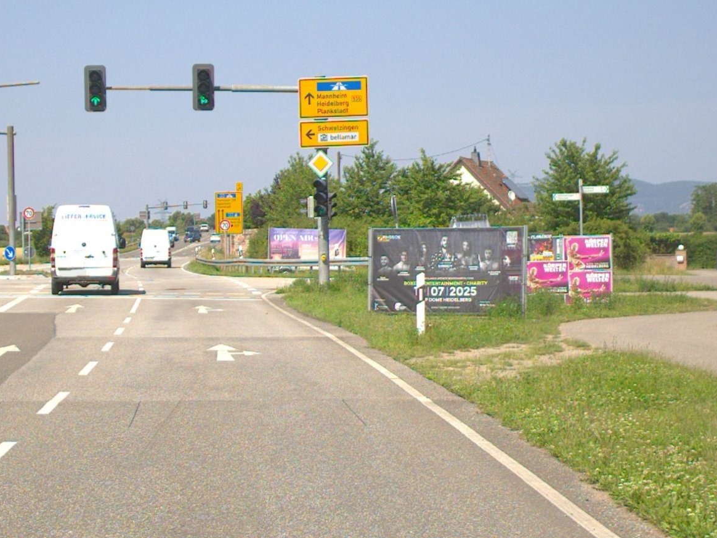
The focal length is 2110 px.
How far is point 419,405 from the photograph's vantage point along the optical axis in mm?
20245

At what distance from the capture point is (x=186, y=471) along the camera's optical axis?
14.4m

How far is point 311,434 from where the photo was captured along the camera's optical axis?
679 inches

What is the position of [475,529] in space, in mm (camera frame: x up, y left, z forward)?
(-1388, -630, 11339)

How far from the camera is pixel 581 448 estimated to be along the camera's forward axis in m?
15.2

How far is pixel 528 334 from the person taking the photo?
35.3 m

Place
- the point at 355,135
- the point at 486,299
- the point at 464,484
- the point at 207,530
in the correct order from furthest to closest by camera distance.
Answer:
the point at 355,135, the point at 486,299, the point at 464,484, the point at 207,530

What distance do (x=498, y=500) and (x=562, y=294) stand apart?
3473 centimetres

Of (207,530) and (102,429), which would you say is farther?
(102,429)

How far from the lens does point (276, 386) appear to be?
2328cm

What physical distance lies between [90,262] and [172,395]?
3948 cm

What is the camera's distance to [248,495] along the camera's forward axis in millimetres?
13087

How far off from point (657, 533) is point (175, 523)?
103 inches

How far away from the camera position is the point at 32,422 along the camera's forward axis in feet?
60.4

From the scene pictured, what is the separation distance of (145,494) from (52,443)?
3585 mm

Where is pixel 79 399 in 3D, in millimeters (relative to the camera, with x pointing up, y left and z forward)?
(-1291, 2780, 21010)

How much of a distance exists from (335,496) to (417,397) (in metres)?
8.28

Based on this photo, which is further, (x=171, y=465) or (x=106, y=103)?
(x=106, y=103)

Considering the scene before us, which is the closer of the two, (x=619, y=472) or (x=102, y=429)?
(x=619, y=472)

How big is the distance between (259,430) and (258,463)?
8.96ft

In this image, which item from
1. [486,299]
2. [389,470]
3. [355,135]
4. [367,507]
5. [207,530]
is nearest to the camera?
[207,530]

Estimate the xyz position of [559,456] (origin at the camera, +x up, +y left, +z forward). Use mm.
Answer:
(-1356, -1463, 15417)

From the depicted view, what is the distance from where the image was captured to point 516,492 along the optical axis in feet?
43.0
